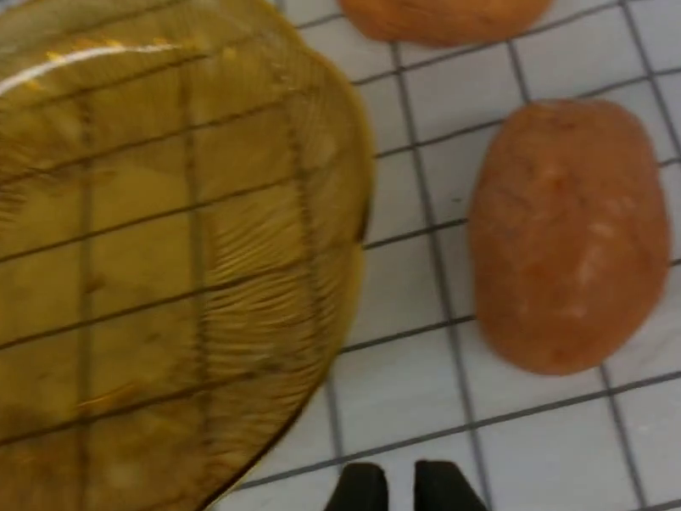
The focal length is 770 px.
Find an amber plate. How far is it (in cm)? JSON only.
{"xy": [90, 198], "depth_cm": 33.7}
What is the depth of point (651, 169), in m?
0.243
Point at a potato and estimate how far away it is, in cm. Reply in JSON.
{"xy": [569, 221], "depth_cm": 22.9}
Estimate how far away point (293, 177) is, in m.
0.318
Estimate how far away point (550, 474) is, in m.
0.258
